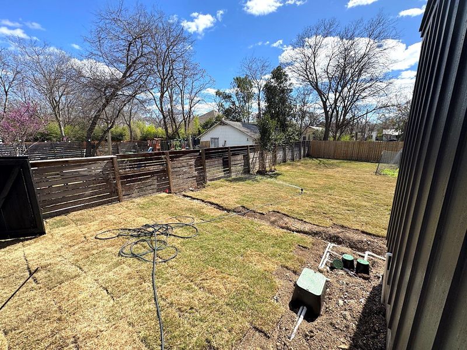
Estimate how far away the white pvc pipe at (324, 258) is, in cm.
284.9
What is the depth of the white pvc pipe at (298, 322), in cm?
189.0
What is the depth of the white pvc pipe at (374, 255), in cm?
299.2
